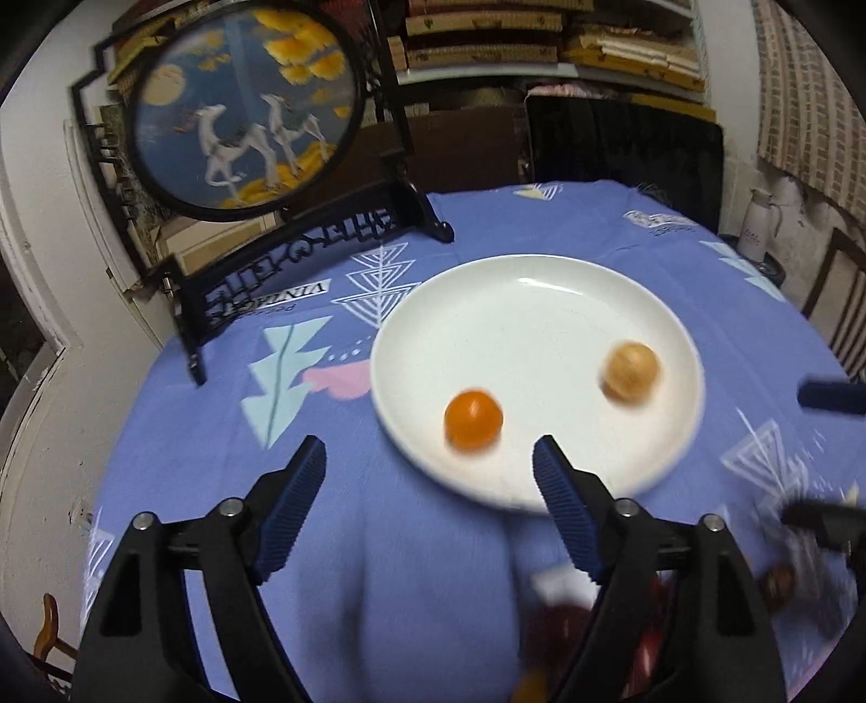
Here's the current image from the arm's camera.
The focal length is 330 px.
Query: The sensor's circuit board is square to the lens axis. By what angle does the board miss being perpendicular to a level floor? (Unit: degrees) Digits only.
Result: 43
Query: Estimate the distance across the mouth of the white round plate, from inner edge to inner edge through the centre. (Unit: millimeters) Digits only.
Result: 245
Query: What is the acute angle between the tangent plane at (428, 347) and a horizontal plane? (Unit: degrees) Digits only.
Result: 23
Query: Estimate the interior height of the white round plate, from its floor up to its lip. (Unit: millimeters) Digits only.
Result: 32
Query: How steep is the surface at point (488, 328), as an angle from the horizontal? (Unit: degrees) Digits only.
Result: 3
